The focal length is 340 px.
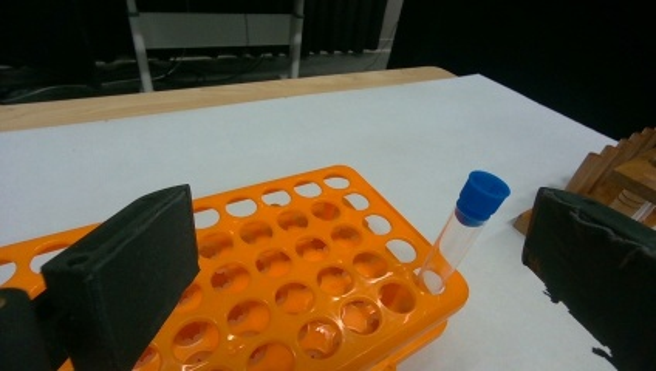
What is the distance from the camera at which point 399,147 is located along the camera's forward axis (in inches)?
14.73

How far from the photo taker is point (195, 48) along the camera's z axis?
1.961 meters

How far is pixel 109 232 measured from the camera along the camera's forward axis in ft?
0.207

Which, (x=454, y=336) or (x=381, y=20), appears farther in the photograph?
(x=381, y=20)

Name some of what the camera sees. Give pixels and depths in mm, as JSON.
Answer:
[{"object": "single capped tube", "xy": [468, 228], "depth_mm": 141}]

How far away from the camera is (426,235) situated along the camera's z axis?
270 millimetres

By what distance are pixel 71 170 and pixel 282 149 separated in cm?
17.6

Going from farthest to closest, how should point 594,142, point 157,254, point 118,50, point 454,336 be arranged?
point 118,50 → point 594,142 → point 454,336 → point 157,254

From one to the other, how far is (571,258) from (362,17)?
102.99 inches

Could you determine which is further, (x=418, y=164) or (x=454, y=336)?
(x=418, y=164)

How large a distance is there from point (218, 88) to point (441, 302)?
1.355 feet

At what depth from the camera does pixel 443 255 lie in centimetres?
15.5

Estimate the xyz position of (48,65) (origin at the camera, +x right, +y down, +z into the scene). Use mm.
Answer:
(-1187, -512, 1418)

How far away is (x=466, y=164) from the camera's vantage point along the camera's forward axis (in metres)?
0.366

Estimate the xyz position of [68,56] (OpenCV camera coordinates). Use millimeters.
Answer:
(-1048, -525, 1348)

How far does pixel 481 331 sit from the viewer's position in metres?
0.210

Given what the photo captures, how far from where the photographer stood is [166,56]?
74.92 inches
